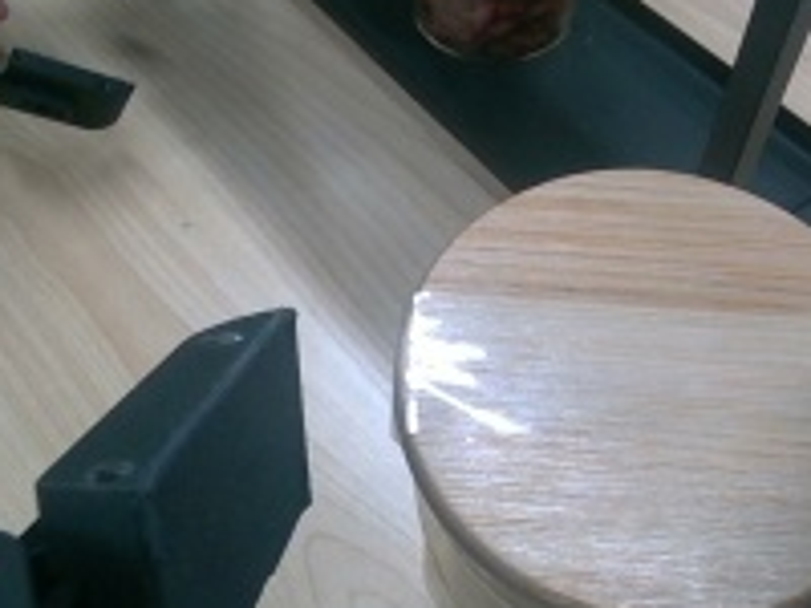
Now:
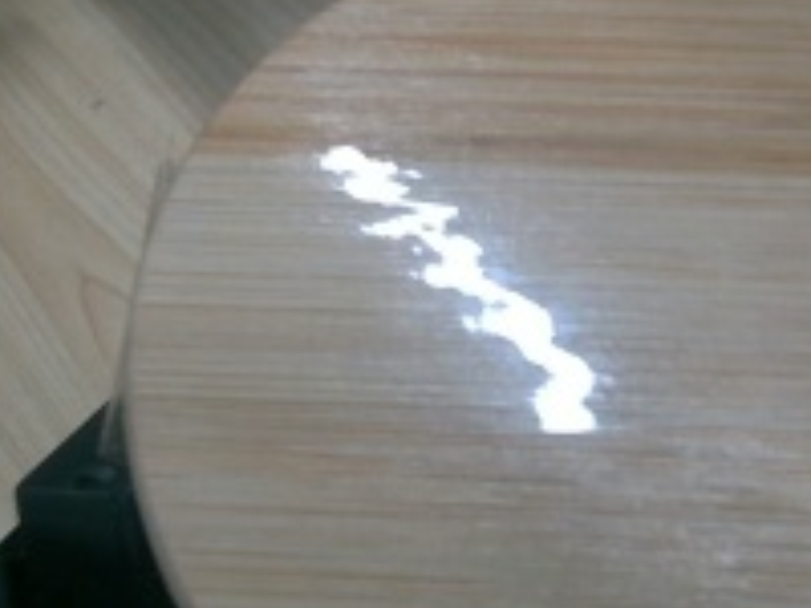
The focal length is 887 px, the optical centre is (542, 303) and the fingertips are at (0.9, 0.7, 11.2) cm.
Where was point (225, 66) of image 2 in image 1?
[292, 199]
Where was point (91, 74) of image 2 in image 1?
[181, 201]
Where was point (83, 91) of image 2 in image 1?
[174, 214]
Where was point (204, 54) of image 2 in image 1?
[275, 189]
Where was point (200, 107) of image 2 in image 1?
[272, 232]
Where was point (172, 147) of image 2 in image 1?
[250, 263]
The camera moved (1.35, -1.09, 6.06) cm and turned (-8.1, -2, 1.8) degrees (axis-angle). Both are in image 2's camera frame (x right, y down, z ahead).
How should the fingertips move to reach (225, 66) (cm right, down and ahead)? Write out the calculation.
Match in image 1: (292, 199)
Lens distortion: small
With the camera's turn undone = (292, 199) rotated by (8.1, 2, -1.8) degrees = (314, 78)
Shift in x = 314 - 225 = 89 px
Pixels from centre = 314 - 542 = -228 px
Depth = (focal length · move right - pixels from centre · move ahead) / shift = (887 · 1.35 - (-228) · 6.06) / 89 = (1197.45 - (-1381.68)) / 89 = 2579.13 / 89 = 29.0 cm
Right of the camera = (x - centre x) · depth / focal length = (225 - 542) · 29.0 / 887 = -10.4 cm
Down from the camera = (y - centre y) · depth / focal length = (66 - 303) · 29.0 / 887 = -7.7 cm
From the fingertips = (right, down, depth) - fingertips = (-10.4, -7.7, 29.0) - (0.9, 0.7, 11.2) = (-11.3, -8.4, 17.8) cm
If I closed now, would that point be between the fingertips? no
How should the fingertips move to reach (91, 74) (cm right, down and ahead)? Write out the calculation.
Match in image 1: (181, 201)
Lens distortion: small
With the camera's turn undone = (181, 201) rotated by (8.1, 2, -1.8) degrees = (203, 85)
Shift in x = 203 - 91 = 112 px
Pixels from centre = 203 - 542 = -339 px
Depth = (focal length · move right - pixels from centre · move ahead) / shift = (887 · 1.35 - (-339) · 6.06) / 112 = (1197.45 - (-2054.34)) / 112 = 3251.79 / 112 = 29.0 cm
Right of the camera ≈ -14.9 cm
Down from the camera ≈ -7.6 cm
From the fingertips = (right, down, depth) - fingertips = (-14.9, -7.6, 29.0) - (0.9, 0.7, 11.2) = (-15.8, -8.3, 17.8) cm
If I closed now, would that point be between the fingertips? no
